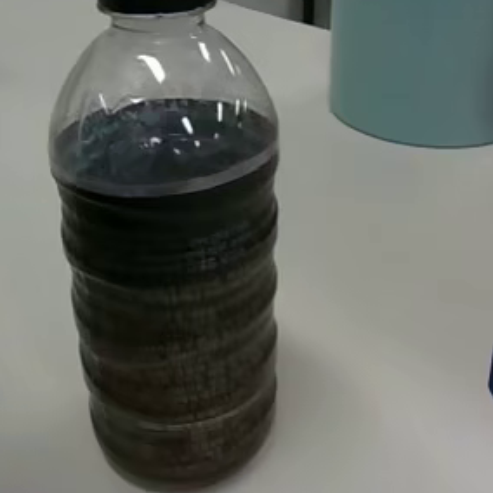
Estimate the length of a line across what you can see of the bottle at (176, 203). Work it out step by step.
Physical size ≈ 6.3 cm
Endpoints: (61, 203), (276, 203)
Apparent size = 276 − 61 = 215 px
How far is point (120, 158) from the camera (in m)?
0.18
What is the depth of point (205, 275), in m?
0.19
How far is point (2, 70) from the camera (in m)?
0.62
